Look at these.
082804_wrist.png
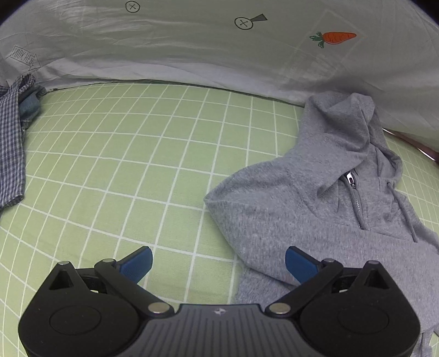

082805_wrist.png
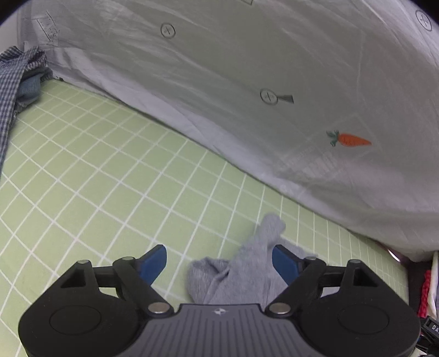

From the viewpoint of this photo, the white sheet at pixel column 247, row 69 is 228 mm away.
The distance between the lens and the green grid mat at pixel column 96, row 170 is 257 mm.
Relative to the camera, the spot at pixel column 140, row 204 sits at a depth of 257 mm.
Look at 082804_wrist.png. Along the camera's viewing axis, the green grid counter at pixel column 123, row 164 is 231 mm out.
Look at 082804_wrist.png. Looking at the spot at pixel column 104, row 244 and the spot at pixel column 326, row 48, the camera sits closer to the spot at pixel column 104, row 244.
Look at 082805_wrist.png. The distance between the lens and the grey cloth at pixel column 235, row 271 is 233 mm.
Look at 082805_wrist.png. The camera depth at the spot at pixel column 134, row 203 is 255 mm.
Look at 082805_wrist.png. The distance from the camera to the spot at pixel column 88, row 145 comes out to 273 mm.
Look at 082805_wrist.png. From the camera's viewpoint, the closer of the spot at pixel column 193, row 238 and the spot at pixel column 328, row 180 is the spot at pixel column 193, row 238.
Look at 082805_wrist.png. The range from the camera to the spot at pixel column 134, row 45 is 247 mm.
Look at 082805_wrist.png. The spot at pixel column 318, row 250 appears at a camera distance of 331 mm.
